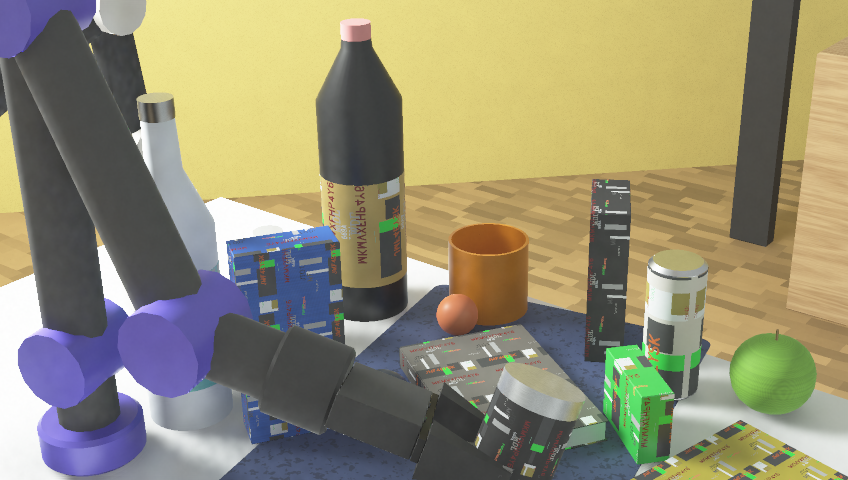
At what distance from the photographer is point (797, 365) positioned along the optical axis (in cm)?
101.9

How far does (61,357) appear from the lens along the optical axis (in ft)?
3.09

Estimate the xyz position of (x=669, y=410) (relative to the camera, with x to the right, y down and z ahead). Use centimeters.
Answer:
(20.5, 14.2, 96.8)

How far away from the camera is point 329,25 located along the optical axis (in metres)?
3.24

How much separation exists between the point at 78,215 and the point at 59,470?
229 millimetres

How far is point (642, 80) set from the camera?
3427 millimetres

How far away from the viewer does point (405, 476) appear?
0.98 meters

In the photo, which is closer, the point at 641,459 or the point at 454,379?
the point at 641,459

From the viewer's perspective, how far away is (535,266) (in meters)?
2.94

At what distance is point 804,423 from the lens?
1040mm

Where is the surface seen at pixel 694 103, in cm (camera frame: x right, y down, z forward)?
(81.0, -40.9, 347.8)

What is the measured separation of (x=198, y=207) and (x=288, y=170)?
242.2 centimetres

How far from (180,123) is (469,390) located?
2.40 m

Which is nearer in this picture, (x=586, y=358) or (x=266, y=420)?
(x=266, y=420)

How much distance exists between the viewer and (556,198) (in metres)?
3.35

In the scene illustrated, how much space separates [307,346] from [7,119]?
104.73 inches

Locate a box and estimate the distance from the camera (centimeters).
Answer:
[607, 267], 109.9 centimeters

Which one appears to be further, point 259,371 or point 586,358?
point 586,358
